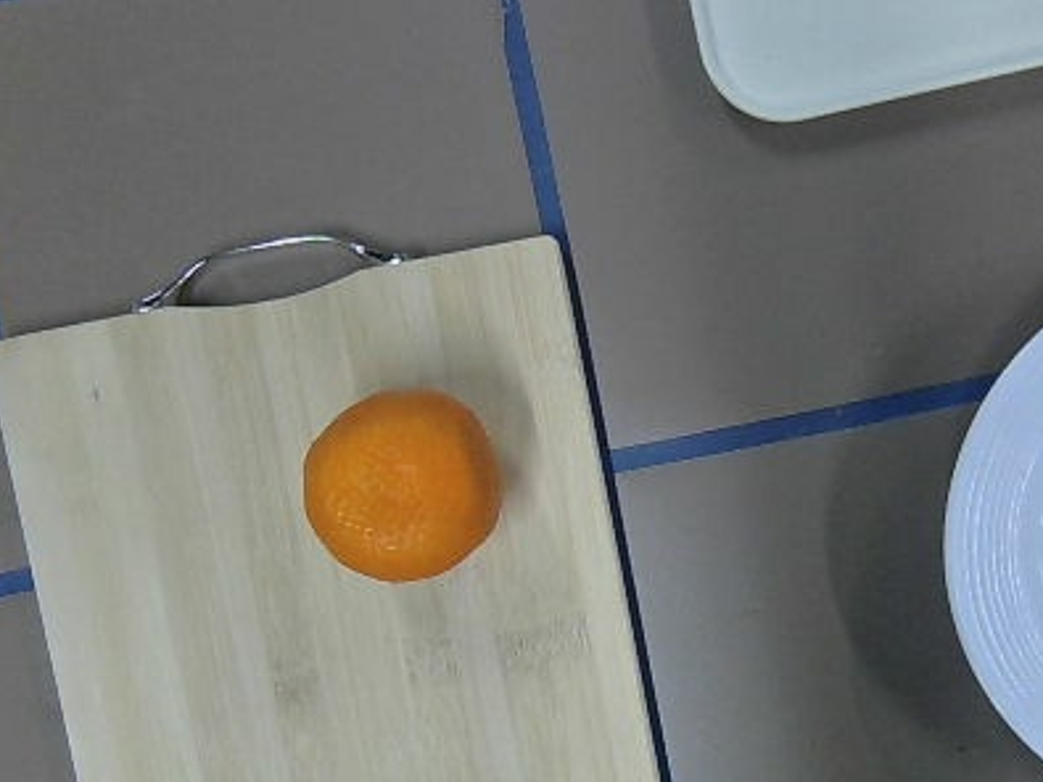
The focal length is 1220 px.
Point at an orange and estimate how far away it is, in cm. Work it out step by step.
Location: (400, 474)
Edges: (304, 484), (500, 484)
Apparent size = 500 - 304 = 196 px
Actual size ~ 6.9 cm
Depth = focal length * actual size / apparent size = 1220 * 6.9 / 196 = 42.9 cm
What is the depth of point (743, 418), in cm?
50.6
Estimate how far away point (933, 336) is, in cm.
50.1
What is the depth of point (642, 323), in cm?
50.4
